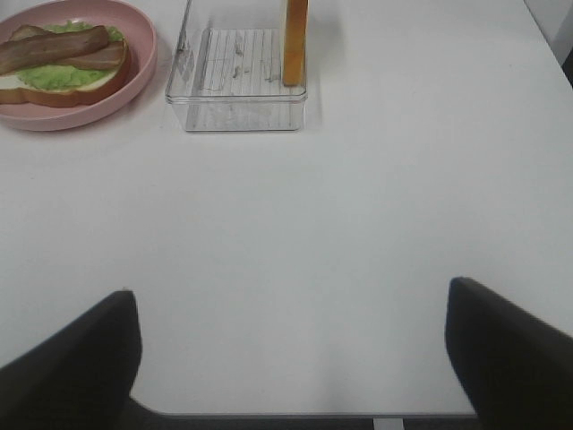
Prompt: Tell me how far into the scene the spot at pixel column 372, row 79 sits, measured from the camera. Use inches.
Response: 19.4 in

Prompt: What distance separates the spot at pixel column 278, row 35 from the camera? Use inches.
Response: 21.3 in

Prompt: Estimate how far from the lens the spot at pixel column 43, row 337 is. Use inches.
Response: 13.2 in

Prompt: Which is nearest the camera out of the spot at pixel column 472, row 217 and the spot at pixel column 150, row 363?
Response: the spot at pixel column 150, row 363

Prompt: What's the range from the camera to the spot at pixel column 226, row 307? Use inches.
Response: 13.6 in

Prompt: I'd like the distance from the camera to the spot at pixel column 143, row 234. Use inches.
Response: 15.2 in

